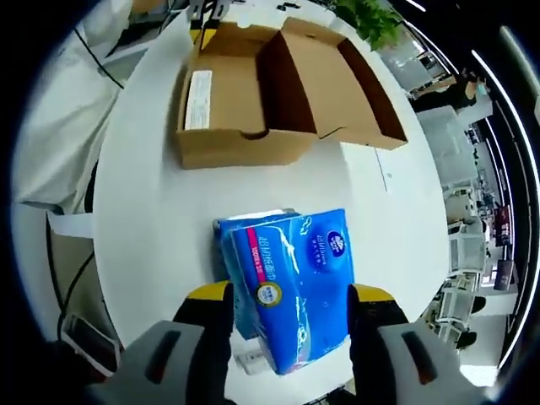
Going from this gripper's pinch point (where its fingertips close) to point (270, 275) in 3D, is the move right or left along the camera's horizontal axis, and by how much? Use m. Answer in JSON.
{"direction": "left", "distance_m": 0.019}

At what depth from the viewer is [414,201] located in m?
0.454

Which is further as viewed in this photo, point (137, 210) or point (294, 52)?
point (294, 52)

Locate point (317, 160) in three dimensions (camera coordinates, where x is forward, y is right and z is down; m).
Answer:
(0.308, 0.062, -0.080)

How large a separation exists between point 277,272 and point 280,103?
0.256m

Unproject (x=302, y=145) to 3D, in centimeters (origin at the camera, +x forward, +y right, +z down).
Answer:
(21.4, 2.5, -7.5)

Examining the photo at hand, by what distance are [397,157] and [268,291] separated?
54.3cm

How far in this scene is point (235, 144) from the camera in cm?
18.3

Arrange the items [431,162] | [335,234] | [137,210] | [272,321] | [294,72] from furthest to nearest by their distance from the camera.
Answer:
[431,162], [294,72], [137,210], [335,234], [272,321]

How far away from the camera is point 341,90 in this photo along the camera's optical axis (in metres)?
0.233

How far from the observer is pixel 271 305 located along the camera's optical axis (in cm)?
10.5

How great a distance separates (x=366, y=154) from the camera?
14.86 inches

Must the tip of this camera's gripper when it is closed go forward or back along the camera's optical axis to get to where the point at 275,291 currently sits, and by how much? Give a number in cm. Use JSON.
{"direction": "back", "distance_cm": 2.0}

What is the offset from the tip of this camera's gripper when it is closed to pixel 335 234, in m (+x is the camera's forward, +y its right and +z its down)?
(0.008, 0.030, -0.033)

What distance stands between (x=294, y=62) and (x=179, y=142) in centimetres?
20.6

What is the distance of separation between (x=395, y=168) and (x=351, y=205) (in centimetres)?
24.4

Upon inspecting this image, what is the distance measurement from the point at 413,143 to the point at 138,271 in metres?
0.892

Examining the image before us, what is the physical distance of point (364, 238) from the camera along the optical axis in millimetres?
321

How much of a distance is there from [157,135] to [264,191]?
0.188 m

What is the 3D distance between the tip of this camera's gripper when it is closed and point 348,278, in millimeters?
44

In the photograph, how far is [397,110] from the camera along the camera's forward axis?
572mm

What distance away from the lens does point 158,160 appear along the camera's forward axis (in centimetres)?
19.7

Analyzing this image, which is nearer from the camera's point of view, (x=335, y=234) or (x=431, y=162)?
(x=335, y=234)

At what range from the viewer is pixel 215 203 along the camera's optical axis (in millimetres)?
223

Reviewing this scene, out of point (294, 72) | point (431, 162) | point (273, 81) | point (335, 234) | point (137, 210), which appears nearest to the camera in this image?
point (335, 234)

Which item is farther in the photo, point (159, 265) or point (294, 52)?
point (294, 52)

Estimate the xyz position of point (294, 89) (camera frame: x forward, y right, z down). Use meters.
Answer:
(0.215, 0.017, -0.166)
